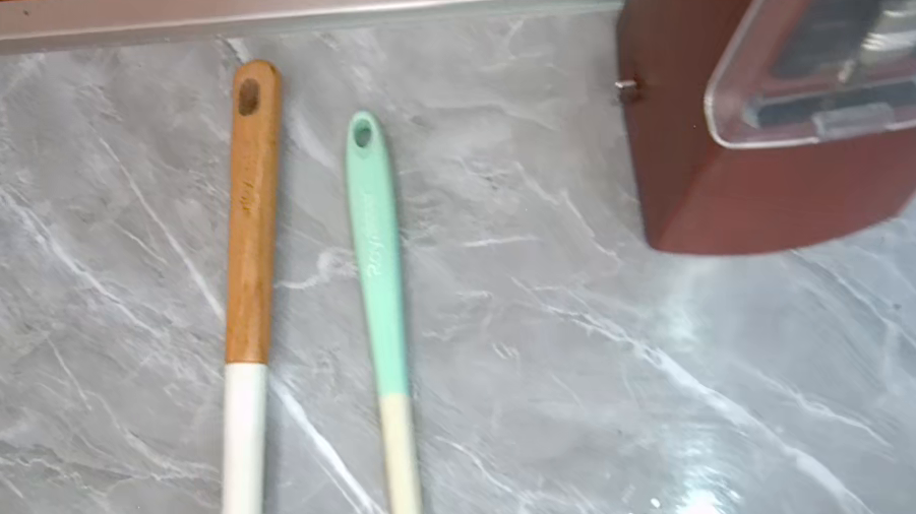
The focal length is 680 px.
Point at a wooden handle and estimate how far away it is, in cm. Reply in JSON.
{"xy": [255, 85], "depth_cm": 28.9}
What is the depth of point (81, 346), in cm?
29.3
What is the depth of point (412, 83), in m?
0.296
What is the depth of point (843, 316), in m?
0.251
